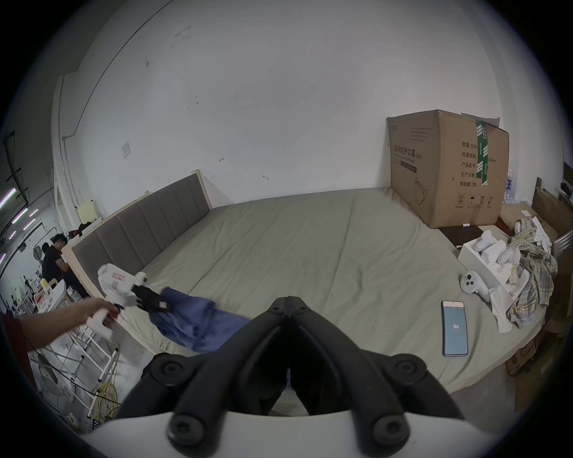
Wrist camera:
Is pixel (x=189, y=351) further back in the scene than pixel (x=391, y=188)?
Answer:
No
How much distance separates the camera from pixel (x=305, y=110) in centimetres? Digits only.
Answer:
93.5
Depth of pixel (x=315, y=296) from the viewer in centimetres? Digits only.
Answer:
44.1
Depth check: is pixel (x=196, y=252) in front of pixel (x=318, y=160) from the camera's point of view?
Answer:
Yes
